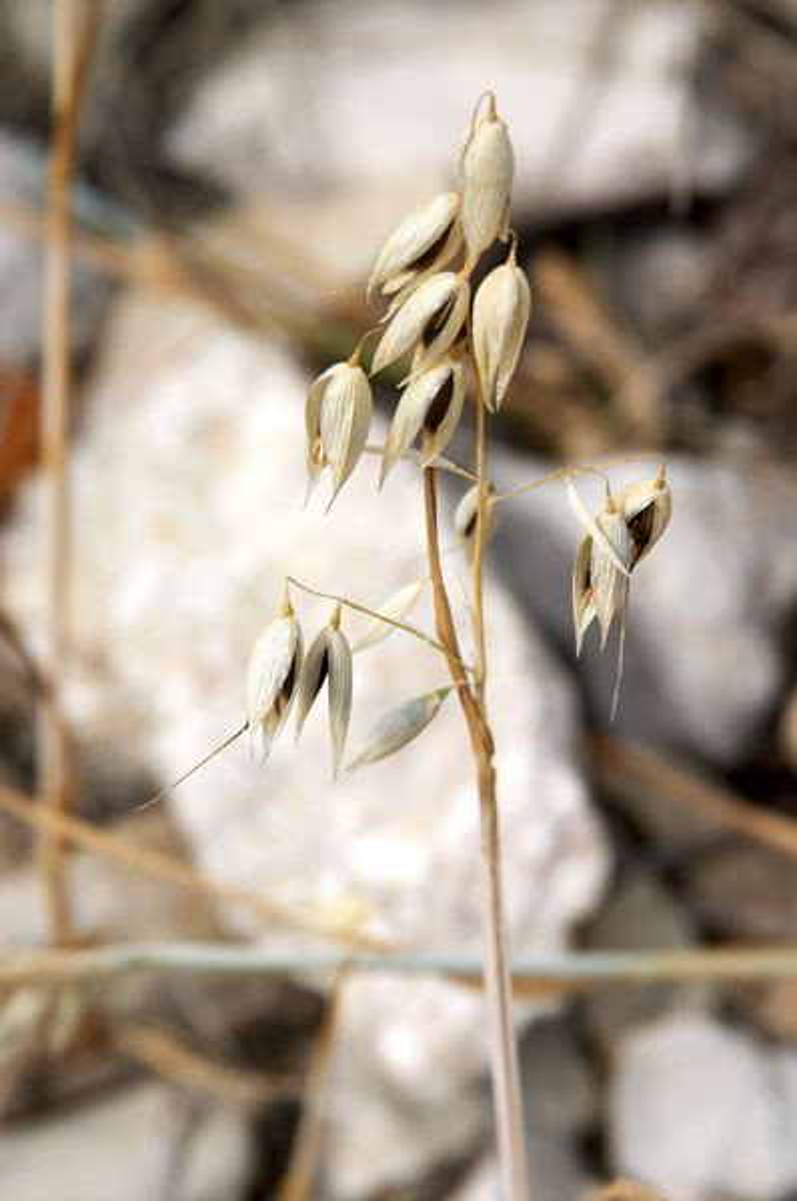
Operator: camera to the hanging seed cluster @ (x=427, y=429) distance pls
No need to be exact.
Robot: 16 cm
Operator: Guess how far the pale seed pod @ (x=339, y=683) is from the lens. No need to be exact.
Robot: 16 cm
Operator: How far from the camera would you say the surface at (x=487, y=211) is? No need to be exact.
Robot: 15 cm
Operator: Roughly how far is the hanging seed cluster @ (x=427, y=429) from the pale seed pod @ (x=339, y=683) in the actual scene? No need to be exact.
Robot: 3 cm
